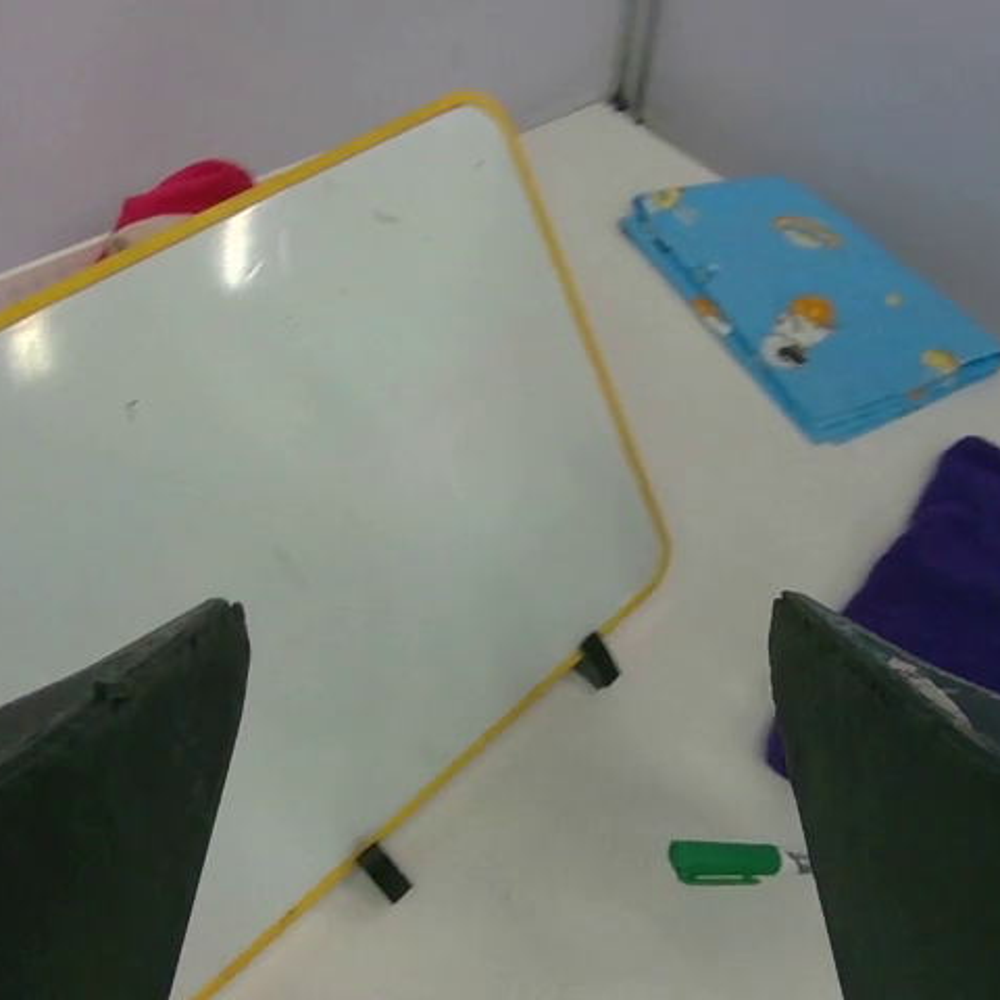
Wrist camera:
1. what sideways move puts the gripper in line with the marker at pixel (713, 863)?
Right: 9.8 cm
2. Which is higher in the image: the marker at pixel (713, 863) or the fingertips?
The fingertips
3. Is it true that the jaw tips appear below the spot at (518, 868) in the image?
No
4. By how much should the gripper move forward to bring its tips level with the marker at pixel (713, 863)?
Roughly 6.1 cm
